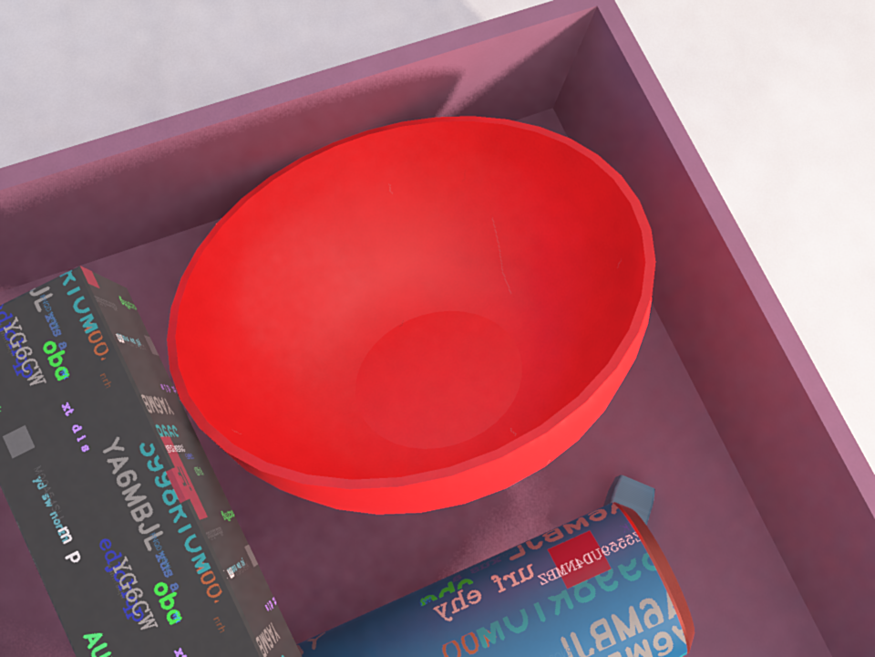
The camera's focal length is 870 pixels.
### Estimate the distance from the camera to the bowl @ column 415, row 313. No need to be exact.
Around 35 centimetres

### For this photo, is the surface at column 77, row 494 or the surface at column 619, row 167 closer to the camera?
The surface at column 77, row 494

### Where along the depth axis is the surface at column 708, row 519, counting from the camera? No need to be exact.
Around 35 centimetres

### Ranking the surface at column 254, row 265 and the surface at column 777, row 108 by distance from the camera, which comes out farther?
The surface at column 777, row 108

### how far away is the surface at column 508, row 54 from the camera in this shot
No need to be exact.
Around 33 centimetres

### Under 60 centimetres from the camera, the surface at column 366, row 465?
Yes

